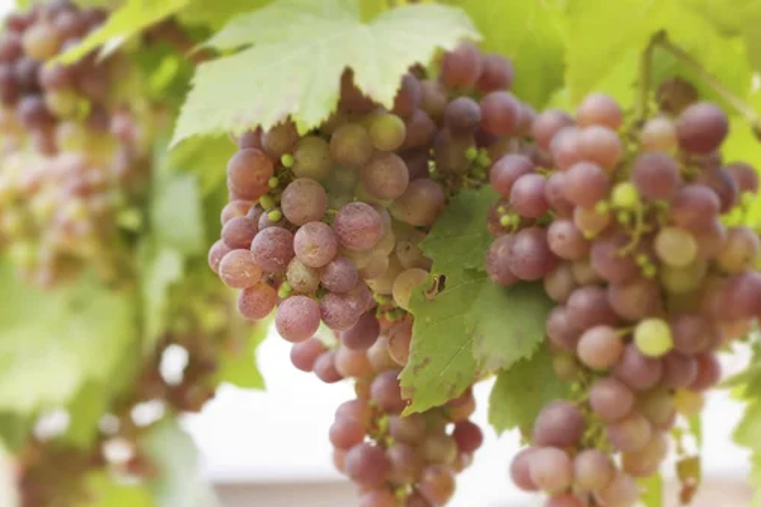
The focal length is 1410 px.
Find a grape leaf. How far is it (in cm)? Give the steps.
Pixel: (467, 311)
Edge pixels: (453, 397), (485, 187)
Apparent span = √((485 − 453)² + (397 − 187)²) = 212 px
Real span ≈ 7.8 cm
Depth = focal length × real span ÷ apparent span = 1410 × 7.8 ÷ 212 = 51.9 cm
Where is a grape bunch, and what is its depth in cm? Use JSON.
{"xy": [627, 288], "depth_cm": 50.9}
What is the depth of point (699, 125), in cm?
50.6
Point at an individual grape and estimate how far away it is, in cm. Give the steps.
Pixel: (559, 424)
Edge pixels: (533, 438), (580, 414)
Apparent span = √((580 − 533)² + (438 − 414)²) = 53 px
Real span ≈ 2.0 cm
Depth = focal length × real span ÷ apparent span = 1410 × 2.0 ÷ 53 = 53.2 cm
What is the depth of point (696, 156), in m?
0.517
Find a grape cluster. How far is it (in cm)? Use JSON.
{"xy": [367, 270], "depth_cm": 49.8}
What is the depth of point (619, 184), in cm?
49.8
